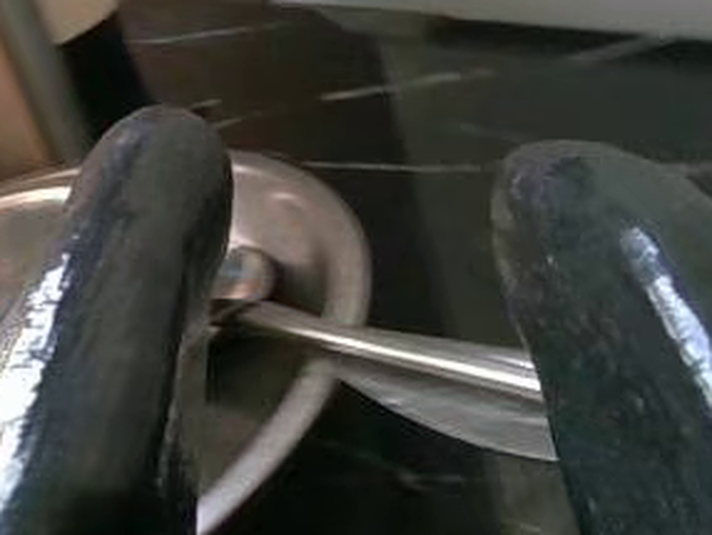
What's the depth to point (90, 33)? About 363 millimetres.
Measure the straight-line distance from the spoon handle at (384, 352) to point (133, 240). About 115 millimetres.
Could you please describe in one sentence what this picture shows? Between two dark gripper fingers, shiny metal cutlery rests over the rim of a round metal dish on a dark, marble-patterned surface with pale veins.
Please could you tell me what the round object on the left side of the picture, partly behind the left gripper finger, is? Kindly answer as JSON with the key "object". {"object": "a round metal dish or plate with a raised rim"}
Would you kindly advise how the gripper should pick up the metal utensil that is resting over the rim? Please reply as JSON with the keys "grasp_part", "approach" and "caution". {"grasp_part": "the part of the handle that sticks out beyond the rim", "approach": "close the fingers across the narrow handle, then lift gently", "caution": "the smooth metal may slip, and another metal piece lies right beside it"}
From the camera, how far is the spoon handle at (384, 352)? Roughly 183 millimetres from the viewpoint.
